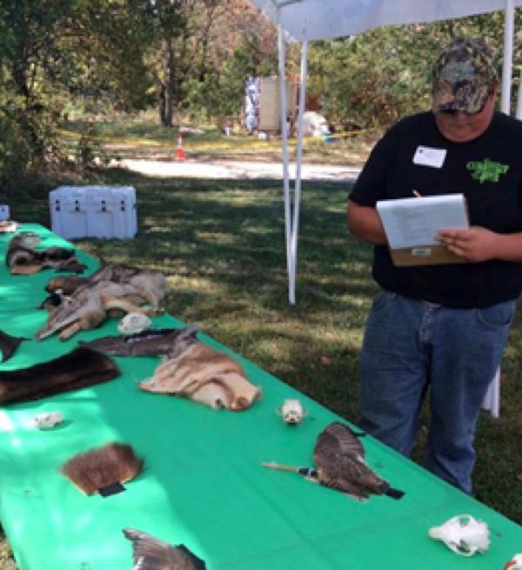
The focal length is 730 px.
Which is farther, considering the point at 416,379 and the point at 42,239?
the point at 42,239

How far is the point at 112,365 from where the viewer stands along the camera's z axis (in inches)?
101

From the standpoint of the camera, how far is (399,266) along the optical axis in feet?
6.97

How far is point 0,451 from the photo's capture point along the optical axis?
198 centimetres

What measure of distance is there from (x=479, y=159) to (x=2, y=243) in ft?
11.5

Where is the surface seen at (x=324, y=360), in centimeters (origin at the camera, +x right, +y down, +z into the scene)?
(38, 44, 425)

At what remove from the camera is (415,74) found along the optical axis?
50.6 feet

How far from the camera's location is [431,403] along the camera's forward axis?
2307mm

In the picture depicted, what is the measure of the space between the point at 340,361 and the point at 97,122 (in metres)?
21.7

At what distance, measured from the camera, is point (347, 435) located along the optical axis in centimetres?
202

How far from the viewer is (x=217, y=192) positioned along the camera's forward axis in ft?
34.3

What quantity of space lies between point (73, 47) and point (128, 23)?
3.05 feet

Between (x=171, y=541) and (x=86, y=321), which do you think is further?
(x=86, y=321)

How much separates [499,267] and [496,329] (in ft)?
0.63

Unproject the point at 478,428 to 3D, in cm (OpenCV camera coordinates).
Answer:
(106, 70, 351)

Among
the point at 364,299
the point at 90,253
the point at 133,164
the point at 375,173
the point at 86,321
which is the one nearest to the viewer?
the point at 375,173

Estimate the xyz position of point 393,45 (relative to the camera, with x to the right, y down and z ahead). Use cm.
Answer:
(302, -544, 1648)

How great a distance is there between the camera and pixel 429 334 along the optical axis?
214 centimetres

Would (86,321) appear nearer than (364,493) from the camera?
No

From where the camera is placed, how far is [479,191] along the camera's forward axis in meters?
1.99

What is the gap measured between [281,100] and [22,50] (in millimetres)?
6199

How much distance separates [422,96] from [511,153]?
47.8 feet

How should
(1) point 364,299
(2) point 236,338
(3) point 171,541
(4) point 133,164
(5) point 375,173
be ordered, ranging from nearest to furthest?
(3) point 171,541, (5) point 375,173, (2) point 236,338, (1) point 364,299, (4) point 133,164
